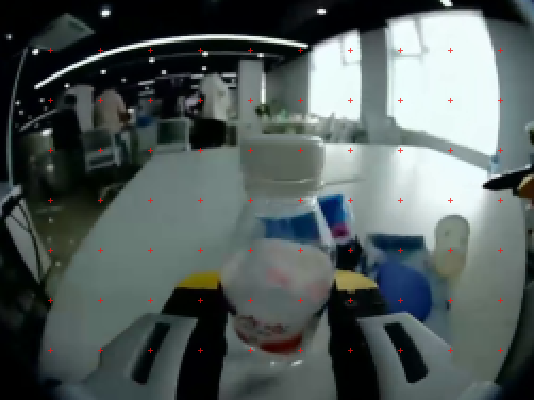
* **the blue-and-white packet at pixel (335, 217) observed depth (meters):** 0.26
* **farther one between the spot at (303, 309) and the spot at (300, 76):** spot at (300, 76)
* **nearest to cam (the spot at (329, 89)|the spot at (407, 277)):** spot at (407, 277)
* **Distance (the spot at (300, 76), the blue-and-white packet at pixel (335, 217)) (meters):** 5.20
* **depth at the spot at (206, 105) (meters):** 2.24
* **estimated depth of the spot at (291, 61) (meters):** 4.54
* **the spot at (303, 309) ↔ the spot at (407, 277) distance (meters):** 0.20
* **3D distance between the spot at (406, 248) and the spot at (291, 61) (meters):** 5.88
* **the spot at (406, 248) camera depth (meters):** 0.23
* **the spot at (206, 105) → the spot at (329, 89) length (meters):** 2.63
